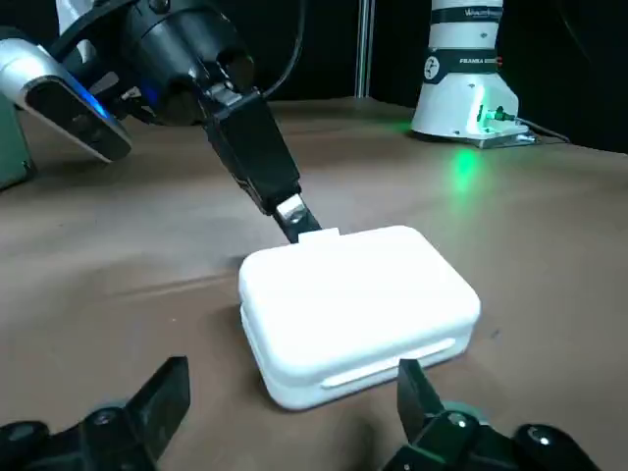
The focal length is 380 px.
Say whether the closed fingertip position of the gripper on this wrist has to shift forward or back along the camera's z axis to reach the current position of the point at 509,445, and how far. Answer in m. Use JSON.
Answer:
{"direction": "back", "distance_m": 0.061}

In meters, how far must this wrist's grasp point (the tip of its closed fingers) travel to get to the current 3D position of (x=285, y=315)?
0.022

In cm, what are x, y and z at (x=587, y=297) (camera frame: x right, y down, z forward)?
(17.8, 3.7, 24.8)

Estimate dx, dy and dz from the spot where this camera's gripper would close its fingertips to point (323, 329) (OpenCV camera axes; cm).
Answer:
(1.1, -1.3, 0.7)

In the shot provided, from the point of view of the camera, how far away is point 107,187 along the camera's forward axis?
43.9cm

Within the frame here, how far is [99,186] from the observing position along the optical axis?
439 mm

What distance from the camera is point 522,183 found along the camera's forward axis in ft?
1.534

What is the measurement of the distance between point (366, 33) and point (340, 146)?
80.5 cm

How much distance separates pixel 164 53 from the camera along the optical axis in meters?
0.200

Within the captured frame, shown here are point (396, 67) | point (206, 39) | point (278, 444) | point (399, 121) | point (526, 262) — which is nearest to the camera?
point (278, 444)

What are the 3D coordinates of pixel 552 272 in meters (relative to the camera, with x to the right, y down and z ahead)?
(0.174, 0.023, 0.277)

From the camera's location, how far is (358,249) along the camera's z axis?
0.658 ft

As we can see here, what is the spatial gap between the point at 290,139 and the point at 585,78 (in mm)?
497

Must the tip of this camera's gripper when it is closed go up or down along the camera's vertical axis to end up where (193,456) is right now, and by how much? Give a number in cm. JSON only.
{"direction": "down", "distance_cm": 3.4}

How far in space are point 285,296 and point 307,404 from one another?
0.048 meters

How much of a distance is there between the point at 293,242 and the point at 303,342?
7.9 centimetres

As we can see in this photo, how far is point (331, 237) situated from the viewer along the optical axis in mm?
209

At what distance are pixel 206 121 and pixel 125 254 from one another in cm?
14.9

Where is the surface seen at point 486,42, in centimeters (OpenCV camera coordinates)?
(27.2, -31.6, 60.2)

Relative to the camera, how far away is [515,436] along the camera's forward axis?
0.311 ft

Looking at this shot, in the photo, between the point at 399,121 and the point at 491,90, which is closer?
the point at 491,90

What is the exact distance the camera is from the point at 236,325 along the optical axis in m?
0.221

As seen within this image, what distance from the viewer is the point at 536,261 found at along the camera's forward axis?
0.954 feet

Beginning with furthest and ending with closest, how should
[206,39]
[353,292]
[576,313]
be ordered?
[576,313] → [206,39] → [353,292]

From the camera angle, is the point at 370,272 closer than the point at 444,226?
Yes

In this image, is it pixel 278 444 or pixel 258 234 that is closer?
pixel 278 444

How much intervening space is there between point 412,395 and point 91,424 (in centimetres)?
8.9
